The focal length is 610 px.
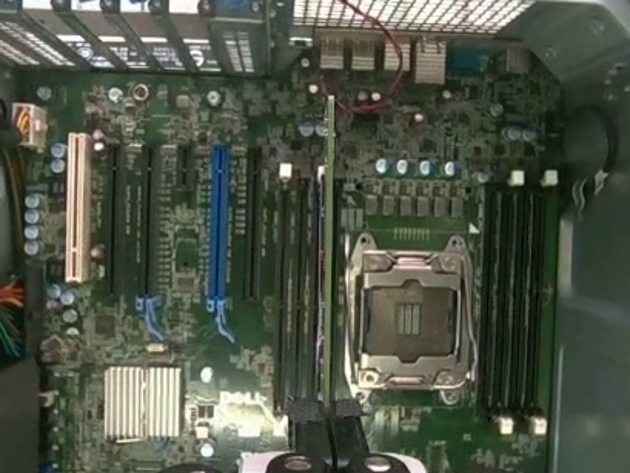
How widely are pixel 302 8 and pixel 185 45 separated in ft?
0.198

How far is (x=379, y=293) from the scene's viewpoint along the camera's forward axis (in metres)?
0.366

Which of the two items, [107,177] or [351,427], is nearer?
[351,427]

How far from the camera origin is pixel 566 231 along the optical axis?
0.370 m

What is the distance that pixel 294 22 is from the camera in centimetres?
31.8

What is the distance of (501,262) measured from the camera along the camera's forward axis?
37.1 centimetres

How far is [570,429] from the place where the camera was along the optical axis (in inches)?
14.05

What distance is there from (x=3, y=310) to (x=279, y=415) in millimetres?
166

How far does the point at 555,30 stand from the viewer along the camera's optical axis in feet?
0.925

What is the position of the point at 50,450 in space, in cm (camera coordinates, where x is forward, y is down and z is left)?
(35.9, 12.8, 15.9)

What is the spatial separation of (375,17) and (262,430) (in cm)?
24.4

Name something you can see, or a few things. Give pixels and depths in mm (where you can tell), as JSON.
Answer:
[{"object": "motherboard", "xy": [160, 238], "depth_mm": 359}, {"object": "ram", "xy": [328, 253]}, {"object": "processor socket", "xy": [407, 321], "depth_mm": 368}]

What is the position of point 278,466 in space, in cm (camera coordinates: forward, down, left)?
(10.9, 4.1, 0.7)

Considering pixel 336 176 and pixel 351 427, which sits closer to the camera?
pixel 351 427

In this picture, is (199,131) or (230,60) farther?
(199,131)

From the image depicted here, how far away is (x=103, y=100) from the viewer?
0.354 m

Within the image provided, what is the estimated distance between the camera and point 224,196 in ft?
1.155

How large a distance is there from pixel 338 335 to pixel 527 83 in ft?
0.627
